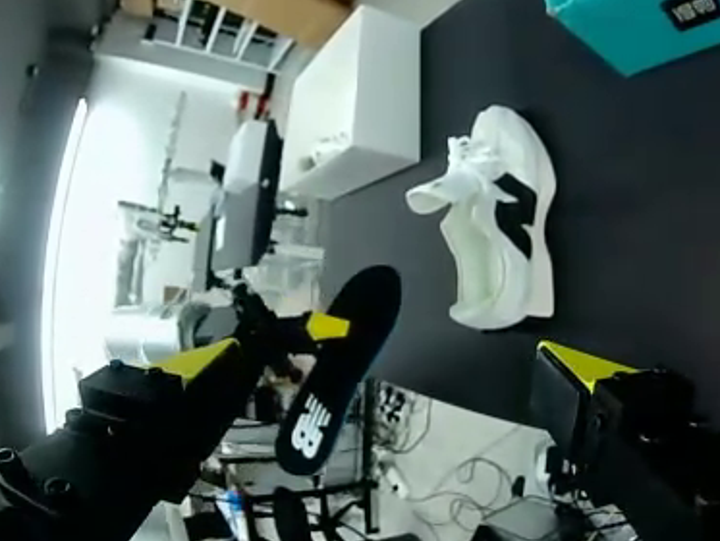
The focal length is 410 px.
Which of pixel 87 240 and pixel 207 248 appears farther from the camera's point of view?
pixel 87 240

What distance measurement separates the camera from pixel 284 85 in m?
4.522

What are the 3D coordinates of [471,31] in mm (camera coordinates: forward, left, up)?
(595, -189, 404)

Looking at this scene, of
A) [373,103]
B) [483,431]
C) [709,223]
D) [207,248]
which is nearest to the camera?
[709,223]

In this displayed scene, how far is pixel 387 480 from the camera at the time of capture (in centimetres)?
199.6

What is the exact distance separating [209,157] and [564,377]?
508.0 cm

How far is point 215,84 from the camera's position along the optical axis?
470.2 centimetres

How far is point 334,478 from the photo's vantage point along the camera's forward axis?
203.2cm

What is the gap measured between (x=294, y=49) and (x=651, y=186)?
501.1 cm

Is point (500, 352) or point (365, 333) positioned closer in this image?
point (365, 333)

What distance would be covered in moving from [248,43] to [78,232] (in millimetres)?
3235

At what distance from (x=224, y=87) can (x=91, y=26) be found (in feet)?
6.896

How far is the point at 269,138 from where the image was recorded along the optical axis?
1863 mm

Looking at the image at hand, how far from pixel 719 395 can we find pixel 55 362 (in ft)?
17.279

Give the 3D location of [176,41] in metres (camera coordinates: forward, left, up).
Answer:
(4.216, 2.406, 2.772)

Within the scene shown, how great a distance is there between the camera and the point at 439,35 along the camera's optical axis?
2.222 feet

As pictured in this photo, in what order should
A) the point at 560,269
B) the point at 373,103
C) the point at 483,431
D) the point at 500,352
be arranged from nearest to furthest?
the point at 560,269, the point at 500,352, the point at 373,103, the point at 483,431

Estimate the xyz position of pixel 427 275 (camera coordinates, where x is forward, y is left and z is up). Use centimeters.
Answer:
(67.0, -11.1, -0.9)

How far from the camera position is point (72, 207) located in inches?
150.57

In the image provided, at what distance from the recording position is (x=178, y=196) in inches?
155.57

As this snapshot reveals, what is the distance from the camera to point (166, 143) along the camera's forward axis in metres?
3.973

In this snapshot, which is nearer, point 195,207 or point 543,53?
point 543,53

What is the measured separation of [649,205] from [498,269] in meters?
0.181
